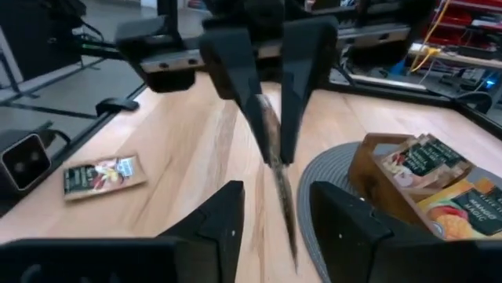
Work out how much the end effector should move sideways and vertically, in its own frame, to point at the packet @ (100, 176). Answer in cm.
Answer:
In the tool frame, pointing the fingers straight at the packet @ (100, 176) calls for a shift of 17.4 cm left and 7.4 cm down.
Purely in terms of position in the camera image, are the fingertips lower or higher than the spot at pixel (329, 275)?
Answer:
The fingertips are higher in the camera image.
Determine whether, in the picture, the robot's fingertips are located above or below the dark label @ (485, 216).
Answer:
In the picture, the robot's fingertips are above the dark label @ (485, 216).
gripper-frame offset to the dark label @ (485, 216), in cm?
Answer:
Relative to the gripper's fingertips, the dark label @ (485, 216) is positioned 19.1 cm right, 8.2 cm down and 8.9 cm forward.
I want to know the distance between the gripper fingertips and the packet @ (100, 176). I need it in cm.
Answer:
The separation between the fingertips and the packet @ (100, 176) measures 23.9 cm.
